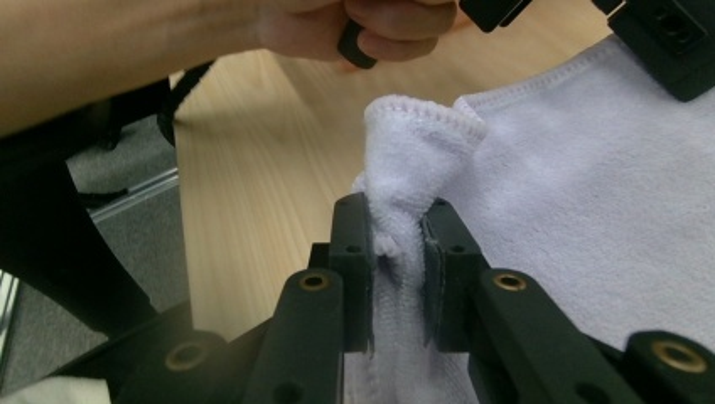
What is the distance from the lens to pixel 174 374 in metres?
0.051

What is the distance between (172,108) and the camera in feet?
0.914

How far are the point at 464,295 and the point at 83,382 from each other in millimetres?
272

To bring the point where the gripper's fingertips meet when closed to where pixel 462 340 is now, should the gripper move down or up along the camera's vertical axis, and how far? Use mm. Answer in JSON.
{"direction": "down", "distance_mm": 21}

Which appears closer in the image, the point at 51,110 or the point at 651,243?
the point at 651,243

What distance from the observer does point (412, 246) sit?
91mm

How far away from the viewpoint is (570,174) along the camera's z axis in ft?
0.464

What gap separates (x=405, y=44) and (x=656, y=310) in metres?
0.151

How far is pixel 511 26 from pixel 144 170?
149.4 cm

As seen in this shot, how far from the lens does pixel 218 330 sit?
168 mm

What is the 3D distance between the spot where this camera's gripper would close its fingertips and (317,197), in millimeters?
98

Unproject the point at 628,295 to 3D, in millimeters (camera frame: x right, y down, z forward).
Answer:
(82, 28, 109)

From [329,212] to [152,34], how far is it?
13.3 cm

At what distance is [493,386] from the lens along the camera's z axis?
6.6 cm

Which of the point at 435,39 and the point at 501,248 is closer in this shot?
the point at 501,248

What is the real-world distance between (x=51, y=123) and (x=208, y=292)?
163mm

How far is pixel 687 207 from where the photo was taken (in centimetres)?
12.0

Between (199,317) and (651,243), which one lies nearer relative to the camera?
(651,243)

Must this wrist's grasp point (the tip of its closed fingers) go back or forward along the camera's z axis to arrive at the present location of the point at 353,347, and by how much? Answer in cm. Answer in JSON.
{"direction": "back", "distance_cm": 3.5}

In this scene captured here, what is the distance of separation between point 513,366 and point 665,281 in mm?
87

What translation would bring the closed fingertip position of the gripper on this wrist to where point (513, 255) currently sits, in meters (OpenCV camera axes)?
(0.047, 0.010, 0.017)

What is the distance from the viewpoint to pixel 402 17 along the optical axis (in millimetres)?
171

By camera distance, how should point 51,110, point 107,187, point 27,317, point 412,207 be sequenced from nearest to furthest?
point 412,207 < point 51,110 < point 27,317 < point 107,187

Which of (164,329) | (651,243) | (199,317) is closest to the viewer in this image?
(651,243)

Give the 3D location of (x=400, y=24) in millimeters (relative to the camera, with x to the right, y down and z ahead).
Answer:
(21, -84, 172)

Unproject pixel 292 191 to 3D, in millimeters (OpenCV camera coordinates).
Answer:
(-37, -7, 213)

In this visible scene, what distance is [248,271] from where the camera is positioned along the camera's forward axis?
18.4cm
